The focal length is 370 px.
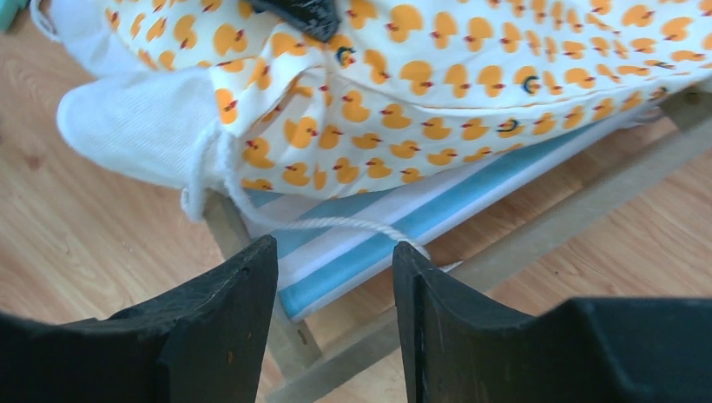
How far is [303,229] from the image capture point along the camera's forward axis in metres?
0.247

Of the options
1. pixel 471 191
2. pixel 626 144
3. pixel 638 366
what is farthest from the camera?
pixel 626 144

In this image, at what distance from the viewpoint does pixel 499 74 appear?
0.190m

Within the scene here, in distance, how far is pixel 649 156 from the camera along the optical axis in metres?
0.211

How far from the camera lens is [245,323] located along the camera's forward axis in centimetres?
10.4

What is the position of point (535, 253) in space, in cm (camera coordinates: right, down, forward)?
(9.2, 2.6, 19.1)

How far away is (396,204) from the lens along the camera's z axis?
25.0 cm

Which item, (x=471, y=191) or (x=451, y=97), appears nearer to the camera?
(x=451, y=97)

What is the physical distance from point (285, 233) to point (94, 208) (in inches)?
8.60

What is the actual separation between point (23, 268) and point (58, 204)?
6.2 cm

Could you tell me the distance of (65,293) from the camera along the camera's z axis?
317 millimetres

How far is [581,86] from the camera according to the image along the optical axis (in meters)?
0.212

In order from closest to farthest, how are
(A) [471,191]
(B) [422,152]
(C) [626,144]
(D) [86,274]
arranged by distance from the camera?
(B) [422,152] → (A) [471,191] → (D) [86,274] → (C) [626,144]

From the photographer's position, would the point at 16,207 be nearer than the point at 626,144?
Yes

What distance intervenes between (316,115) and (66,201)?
1.011 ft

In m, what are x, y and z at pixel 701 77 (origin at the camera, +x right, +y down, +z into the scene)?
(0.212, -0.076, 0.231)

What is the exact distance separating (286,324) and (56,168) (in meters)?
0.303

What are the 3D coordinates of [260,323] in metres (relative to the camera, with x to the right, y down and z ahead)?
(-0.031, 0.040, 0.121)

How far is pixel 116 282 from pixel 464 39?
33.4cm

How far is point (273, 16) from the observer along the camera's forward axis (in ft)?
0.591

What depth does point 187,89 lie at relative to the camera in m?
0.152

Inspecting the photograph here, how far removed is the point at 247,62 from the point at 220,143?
1.44 inches

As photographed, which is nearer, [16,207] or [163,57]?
[163,57]
